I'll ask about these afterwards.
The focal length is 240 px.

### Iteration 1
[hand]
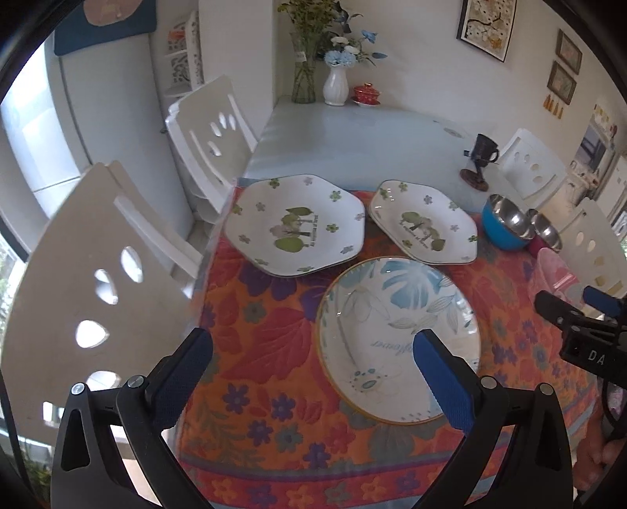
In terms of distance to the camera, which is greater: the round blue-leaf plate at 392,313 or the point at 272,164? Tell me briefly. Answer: Looks like the point at 272,164.
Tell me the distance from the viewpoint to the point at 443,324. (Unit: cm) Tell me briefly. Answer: Around 26.2 centimeters.
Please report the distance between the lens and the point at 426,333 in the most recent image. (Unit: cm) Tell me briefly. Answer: Around 9.9 centimeters.

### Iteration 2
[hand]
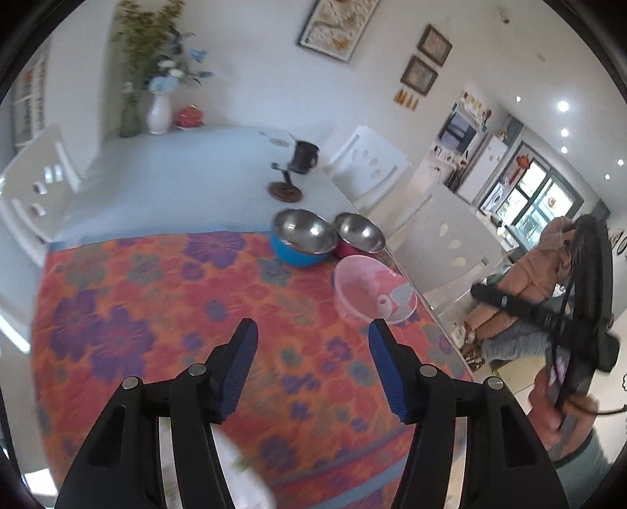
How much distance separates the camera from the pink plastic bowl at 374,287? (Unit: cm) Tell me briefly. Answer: About 44.1 centimeters from the camera.
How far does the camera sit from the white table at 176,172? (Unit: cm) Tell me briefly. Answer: Roughly 53.4 centimeters.
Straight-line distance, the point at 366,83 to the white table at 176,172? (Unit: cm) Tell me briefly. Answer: 100.3 centimeters

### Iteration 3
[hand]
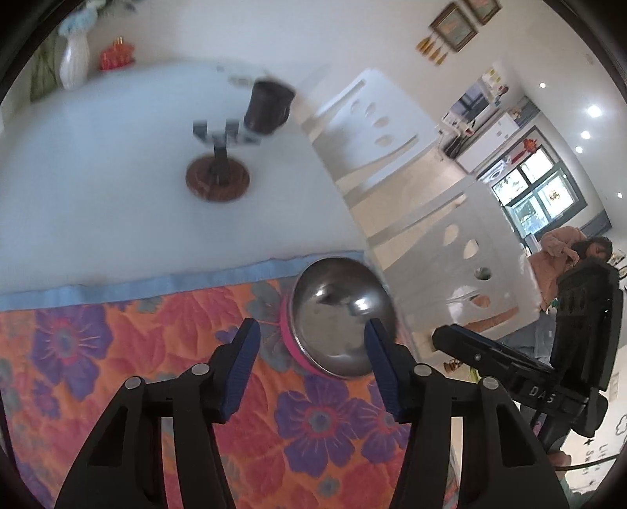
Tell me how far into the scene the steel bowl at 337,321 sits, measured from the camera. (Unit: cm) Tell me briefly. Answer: Approximately 24.1 centimeters.
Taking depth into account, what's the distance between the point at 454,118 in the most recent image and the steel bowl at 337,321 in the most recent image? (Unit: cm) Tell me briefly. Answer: Estimated: 450.5 centimeters.
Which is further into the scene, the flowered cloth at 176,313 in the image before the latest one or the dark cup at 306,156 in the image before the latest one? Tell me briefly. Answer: Probably the dark cup.
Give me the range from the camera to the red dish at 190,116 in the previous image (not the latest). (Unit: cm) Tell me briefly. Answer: The red dish at 190,116 in the previous image (not the latest) sits about 68.1 centimeters away.
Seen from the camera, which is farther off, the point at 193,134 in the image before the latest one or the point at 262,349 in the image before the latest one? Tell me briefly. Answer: The farther one is the point at 193,134 in the image before the latest one.
